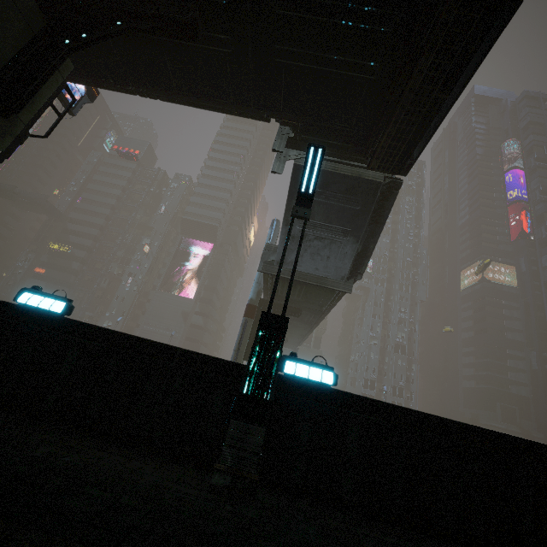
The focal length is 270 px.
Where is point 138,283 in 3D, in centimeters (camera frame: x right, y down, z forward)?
(-3145, 228, 6350)

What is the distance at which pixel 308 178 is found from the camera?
6809 millimetres

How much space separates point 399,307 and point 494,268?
1140 inches

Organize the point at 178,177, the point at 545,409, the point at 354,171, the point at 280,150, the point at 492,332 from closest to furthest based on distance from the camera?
the point at 280,150 < the point at 354,171 < the point at 545,409 < the point at 492,332 < the point at 178,177

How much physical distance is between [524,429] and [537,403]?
22.4 ft

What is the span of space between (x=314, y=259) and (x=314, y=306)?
6.40 meters

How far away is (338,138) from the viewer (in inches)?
421

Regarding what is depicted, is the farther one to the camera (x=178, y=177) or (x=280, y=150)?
(x=178, y=177)

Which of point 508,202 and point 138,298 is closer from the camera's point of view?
point 138,298

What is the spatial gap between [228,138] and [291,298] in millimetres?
69452

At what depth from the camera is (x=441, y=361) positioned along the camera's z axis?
72312 millimetres

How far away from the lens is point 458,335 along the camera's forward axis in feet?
238

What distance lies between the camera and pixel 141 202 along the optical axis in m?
69.8

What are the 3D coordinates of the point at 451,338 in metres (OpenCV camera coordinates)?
(47.24, 17.11, 72.50)

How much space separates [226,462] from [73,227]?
78.0 metres

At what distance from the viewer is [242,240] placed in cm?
7862

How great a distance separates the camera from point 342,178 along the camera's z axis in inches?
503

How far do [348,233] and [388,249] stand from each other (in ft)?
204

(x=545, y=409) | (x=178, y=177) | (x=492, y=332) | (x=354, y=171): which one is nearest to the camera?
(x=354, y=171)

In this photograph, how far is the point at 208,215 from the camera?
65750 mm

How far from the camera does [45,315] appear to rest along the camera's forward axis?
624 centimetres

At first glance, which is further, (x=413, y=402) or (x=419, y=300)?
(x=419, y=300)

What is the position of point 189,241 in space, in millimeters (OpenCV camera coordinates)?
(-23644, -9001, 76812)
